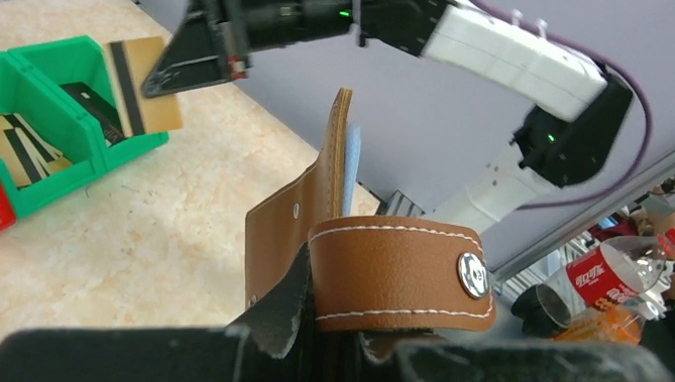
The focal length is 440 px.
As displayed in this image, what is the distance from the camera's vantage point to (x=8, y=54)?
0.519m

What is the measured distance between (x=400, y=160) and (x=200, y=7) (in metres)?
0.617

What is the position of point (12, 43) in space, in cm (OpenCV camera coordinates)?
(-48.5, -22.0, 63.7)

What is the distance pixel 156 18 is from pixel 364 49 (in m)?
0.483

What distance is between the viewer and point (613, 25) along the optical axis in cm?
69.3

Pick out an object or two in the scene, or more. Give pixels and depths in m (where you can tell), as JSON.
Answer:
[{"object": "holder", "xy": [284, 232]}, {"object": "tan credit card", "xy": [160, 113], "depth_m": 0.402}]

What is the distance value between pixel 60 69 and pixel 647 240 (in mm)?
980

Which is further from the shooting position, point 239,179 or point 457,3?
point 239,179

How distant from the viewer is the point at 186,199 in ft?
2.088

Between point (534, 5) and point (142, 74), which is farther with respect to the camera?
point (534, 5)

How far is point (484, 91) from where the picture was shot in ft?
2.639

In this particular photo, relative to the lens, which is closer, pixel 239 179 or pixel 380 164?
pixel 239 179

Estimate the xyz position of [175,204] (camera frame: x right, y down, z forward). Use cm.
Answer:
(-23.3, 1.9, 62.0)

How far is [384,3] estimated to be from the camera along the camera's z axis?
37.9cm

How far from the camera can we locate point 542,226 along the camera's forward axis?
88.7 cm

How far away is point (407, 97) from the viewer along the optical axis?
85.6 cm

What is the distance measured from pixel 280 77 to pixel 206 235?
17.06 inches

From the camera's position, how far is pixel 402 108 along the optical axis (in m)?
0.871
